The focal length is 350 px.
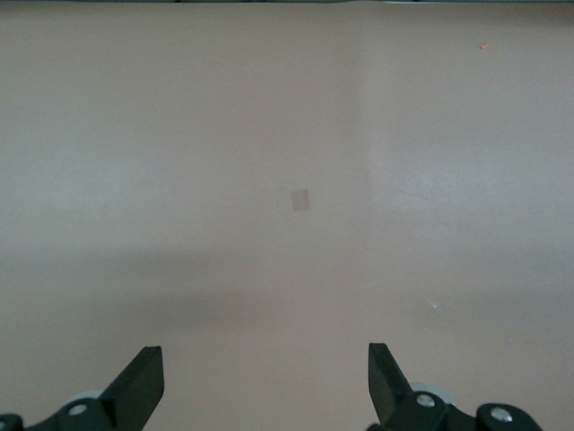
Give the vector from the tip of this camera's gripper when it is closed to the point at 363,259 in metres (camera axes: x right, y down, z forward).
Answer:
(0.115, -0.006, 0.329)

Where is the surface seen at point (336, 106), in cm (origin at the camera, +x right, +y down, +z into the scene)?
(6.6, -15.8, 48.7)

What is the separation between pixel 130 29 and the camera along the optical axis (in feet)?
1.597

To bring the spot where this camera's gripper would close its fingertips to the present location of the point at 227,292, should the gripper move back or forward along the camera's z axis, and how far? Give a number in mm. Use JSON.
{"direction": "forward", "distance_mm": 333}

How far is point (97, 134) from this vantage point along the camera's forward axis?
49.2cm

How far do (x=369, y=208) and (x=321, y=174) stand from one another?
8.4cm

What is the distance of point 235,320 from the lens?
49.8 centimetres

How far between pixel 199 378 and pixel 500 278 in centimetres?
45.5

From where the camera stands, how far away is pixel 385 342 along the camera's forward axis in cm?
50.6

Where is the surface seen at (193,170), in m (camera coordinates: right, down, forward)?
(-0.137, -0.070, 0.492)

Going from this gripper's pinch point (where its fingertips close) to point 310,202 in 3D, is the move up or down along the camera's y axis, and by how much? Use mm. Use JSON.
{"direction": "up", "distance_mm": 86}

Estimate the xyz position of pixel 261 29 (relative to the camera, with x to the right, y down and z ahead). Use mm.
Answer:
(-40, -267, 485)

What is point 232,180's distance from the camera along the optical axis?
1.615 feet

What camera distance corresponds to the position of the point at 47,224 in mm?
496

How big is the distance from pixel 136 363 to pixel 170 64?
0.462 m

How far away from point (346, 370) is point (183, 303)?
25.4 cm

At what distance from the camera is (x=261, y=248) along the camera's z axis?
49.5 centimetres

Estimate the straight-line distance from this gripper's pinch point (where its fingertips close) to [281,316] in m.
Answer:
0.342

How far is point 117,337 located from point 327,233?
340 millimetres

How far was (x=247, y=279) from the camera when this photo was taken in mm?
496

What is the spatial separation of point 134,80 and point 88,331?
0.367m

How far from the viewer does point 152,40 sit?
0.487 m
